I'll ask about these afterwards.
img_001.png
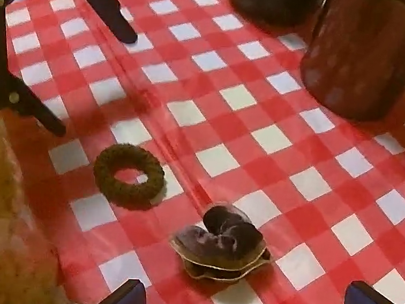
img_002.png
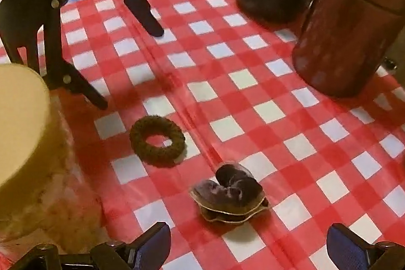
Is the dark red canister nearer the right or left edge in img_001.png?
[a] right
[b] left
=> [a]
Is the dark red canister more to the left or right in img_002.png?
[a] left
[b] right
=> [b]
